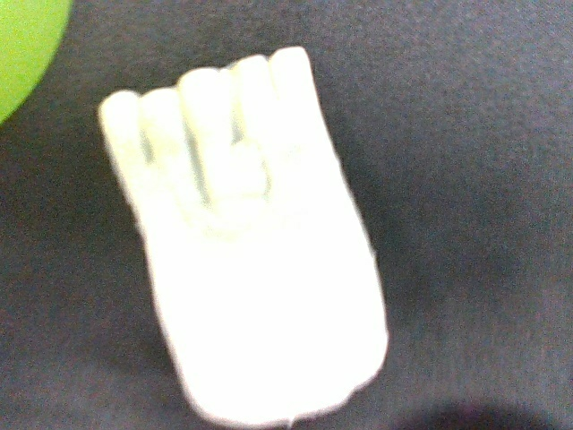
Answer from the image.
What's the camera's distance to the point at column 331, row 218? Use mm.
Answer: ~113 mm
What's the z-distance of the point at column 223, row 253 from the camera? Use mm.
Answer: ~112 mm
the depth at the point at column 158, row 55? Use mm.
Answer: ~129 mm
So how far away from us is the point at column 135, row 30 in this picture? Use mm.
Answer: ~130 mm
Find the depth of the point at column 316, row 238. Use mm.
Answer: ~111 mm
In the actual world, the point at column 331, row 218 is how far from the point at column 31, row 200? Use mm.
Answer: ~72 mm
